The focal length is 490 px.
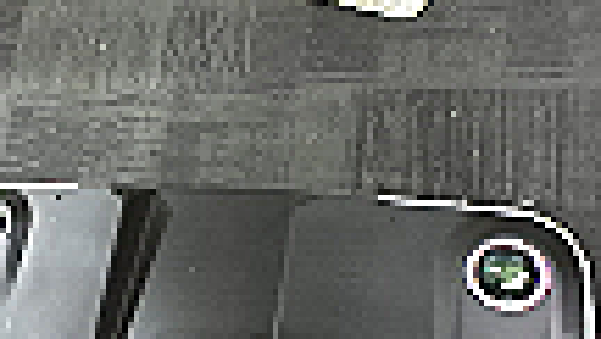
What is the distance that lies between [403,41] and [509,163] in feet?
0.738

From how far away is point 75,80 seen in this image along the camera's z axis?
2.906ft

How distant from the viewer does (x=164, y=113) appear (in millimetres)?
823

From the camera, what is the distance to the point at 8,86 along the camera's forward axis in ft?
3.041

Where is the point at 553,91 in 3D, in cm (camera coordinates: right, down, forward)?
(31.8, -9.9, 68.3)

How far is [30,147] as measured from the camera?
34.73 inches

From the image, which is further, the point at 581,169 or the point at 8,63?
the point at 8,63

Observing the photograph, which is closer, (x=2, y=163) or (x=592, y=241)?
(x=592, y=241)

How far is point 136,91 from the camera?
846mm

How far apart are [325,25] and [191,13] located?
24.4 centimetres

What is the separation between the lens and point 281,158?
755mm

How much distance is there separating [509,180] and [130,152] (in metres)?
0.582

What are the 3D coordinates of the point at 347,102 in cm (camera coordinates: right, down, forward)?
(6.7, -9.9, 74.8)

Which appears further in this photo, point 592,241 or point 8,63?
point 8,63

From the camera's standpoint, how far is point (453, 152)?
2.289 feet

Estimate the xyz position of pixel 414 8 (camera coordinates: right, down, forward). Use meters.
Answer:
(0.157, -0.227, 0.722)

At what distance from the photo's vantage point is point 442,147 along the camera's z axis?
70.2 centimetres

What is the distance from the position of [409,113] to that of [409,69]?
0.218 feet

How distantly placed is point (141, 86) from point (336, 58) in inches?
13.67

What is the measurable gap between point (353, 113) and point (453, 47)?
6.39 inches

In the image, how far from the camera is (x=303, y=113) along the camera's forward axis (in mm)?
761
